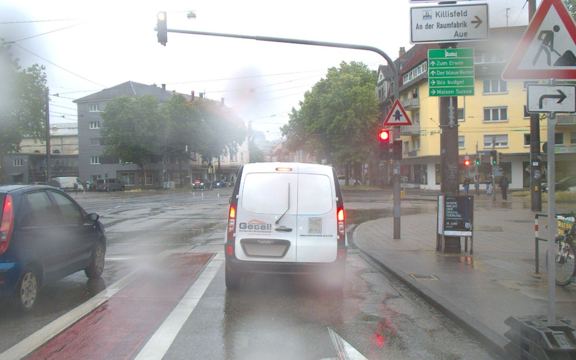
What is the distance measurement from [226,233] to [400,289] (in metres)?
2.63

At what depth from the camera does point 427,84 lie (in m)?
12.3

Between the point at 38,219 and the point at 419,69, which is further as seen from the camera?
the point at 419,69

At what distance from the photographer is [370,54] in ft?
40.9

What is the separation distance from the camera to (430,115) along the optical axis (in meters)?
12.4

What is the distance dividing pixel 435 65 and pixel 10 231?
9239 millimetres

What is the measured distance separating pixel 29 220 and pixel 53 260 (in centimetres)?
86

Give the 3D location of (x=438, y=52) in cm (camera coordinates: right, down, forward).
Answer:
(337, -272, 1214)

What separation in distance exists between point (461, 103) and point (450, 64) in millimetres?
871

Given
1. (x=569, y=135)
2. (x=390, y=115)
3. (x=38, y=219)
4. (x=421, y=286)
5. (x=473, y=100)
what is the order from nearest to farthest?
(x=38, y=219)
(x=421, y=286)
(x=473, y=100)
(x=390, y=115)
(x=569, y=135)

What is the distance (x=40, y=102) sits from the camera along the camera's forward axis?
251ft

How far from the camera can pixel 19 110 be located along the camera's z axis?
239ft

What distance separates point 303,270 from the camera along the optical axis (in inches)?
290

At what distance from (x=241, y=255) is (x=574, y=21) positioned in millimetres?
4741

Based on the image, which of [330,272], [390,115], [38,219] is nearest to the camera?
[38,219]

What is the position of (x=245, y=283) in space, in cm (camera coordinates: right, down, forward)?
(-58, 134, 737)

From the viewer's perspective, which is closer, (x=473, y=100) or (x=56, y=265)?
(x=56, y=265)

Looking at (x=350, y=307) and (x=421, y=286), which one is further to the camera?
(x=421, y=286)

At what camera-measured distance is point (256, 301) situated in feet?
23.7

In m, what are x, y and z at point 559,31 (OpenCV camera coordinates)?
(2.20, -1.14, 4.39)

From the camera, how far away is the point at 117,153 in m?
78.7

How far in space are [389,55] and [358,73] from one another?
0.78 metres

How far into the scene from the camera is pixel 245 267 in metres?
7.41
